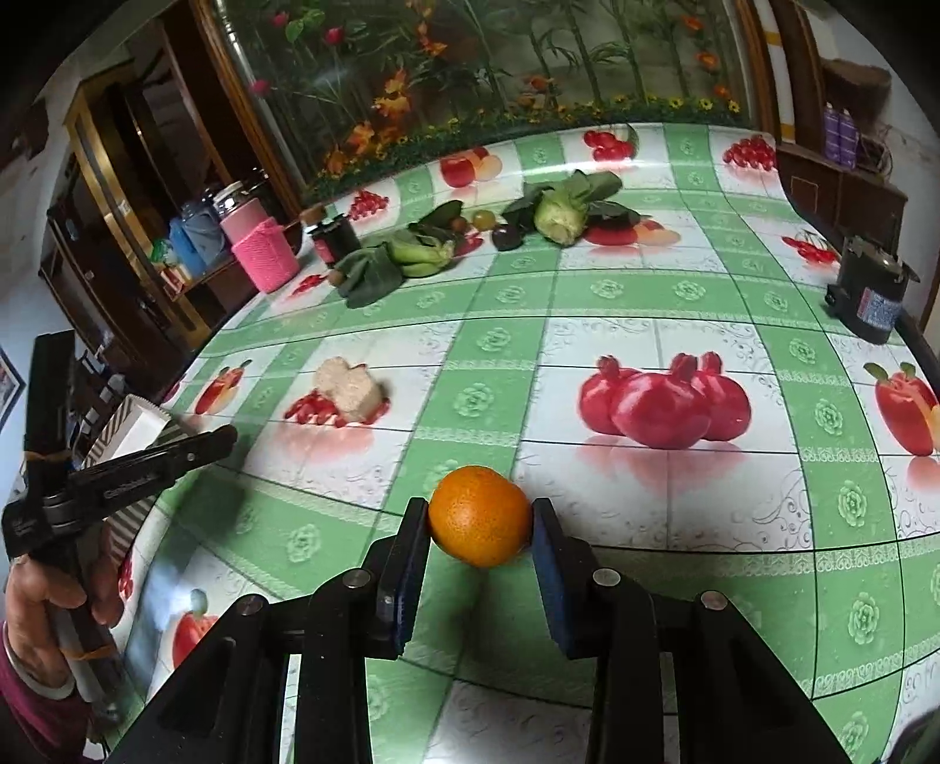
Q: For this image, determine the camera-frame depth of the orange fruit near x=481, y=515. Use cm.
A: 10.6 cm
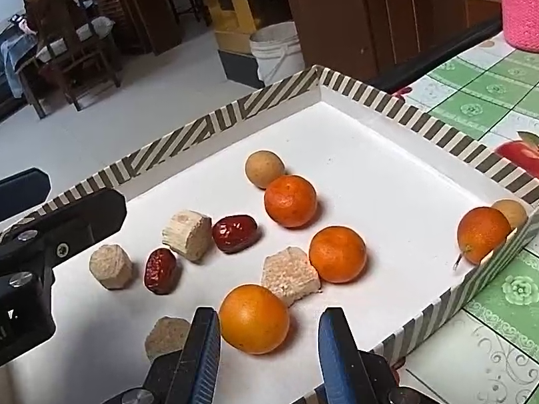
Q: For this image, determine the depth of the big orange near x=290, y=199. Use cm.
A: 24.3 cm
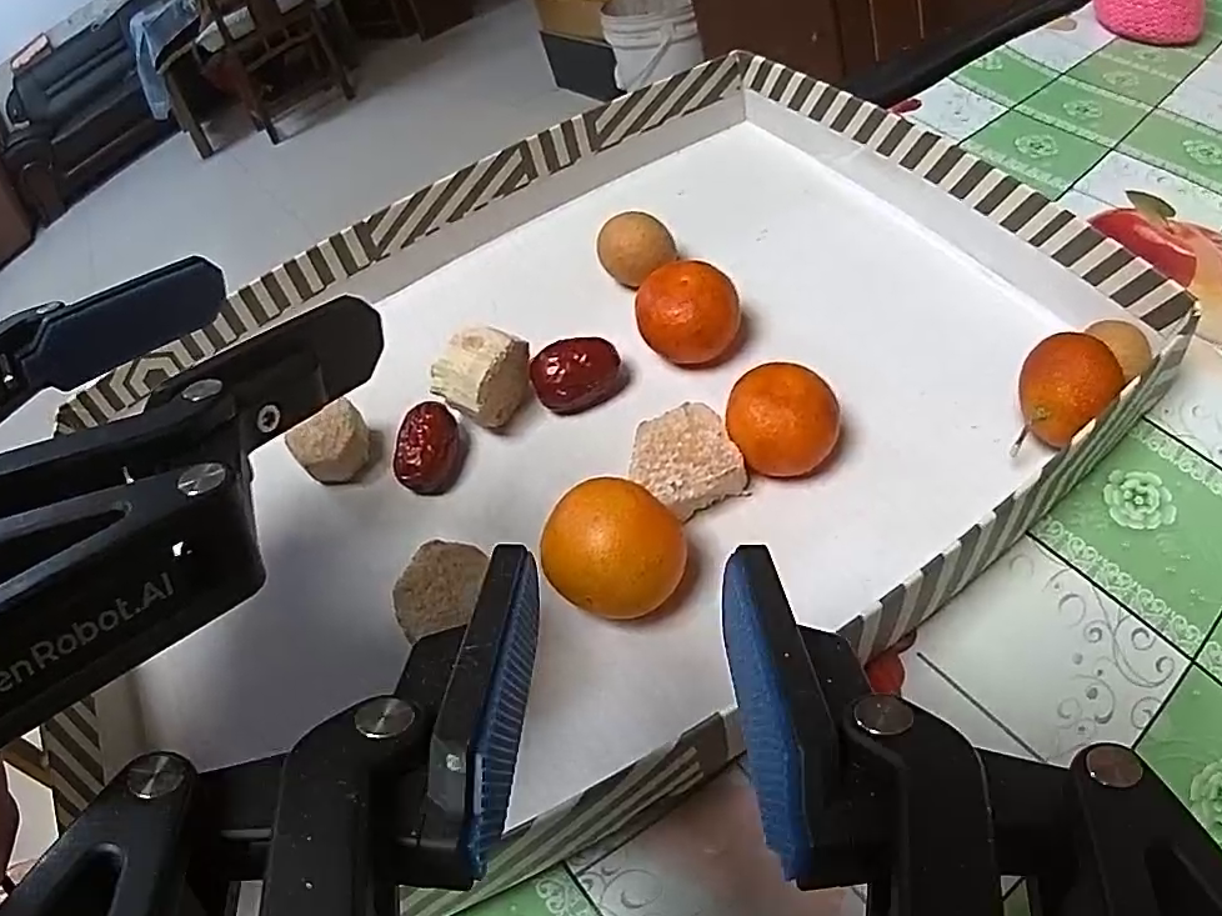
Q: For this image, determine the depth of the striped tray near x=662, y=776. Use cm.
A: 13.4 cm
